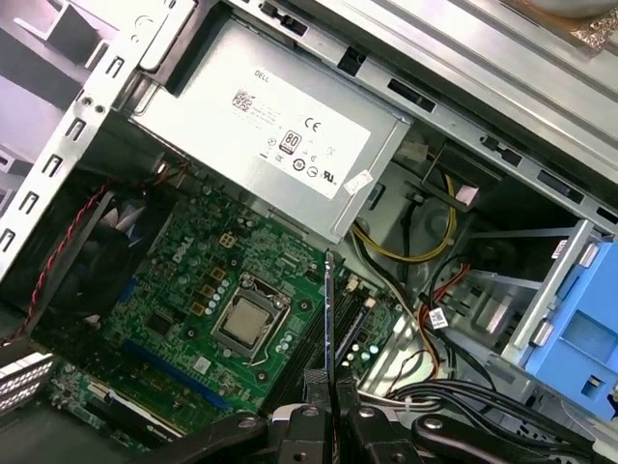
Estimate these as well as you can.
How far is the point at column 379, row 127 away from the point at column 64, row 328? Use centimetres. 28.9 cm
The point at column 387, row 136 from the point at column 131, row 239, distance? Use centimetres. 19.3 cm
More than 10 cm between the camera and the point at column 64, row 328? yes
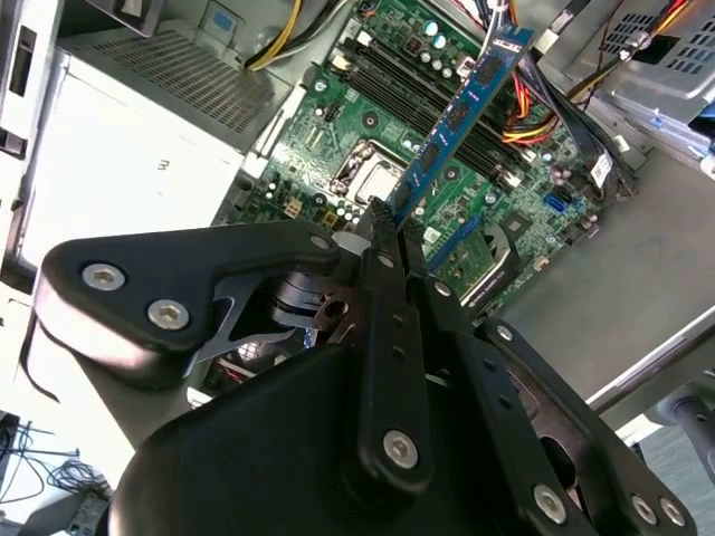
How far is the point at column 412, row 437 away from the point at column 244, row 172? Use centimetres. 31.5 cm
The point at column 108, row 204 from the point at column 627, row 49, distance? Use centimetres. 28.5 cm
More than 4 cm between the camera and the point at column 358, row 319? yes
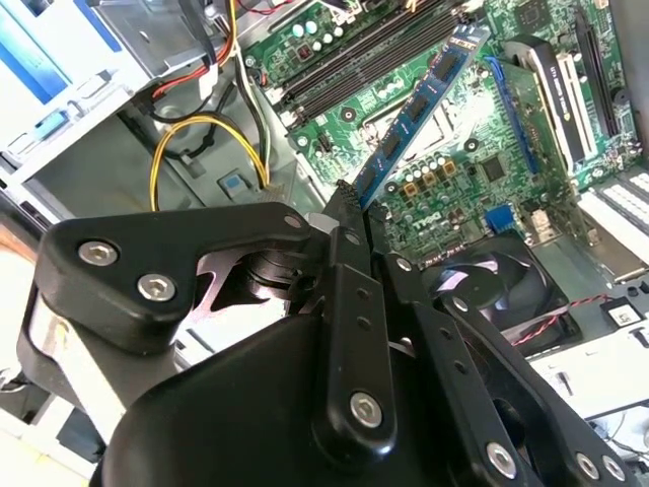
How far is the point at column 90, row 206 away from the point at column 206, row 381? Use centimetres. 22.7 cm
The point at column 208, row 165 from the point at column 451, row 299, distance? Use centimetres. 28.7 cm
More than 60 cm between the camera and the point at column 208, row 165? no
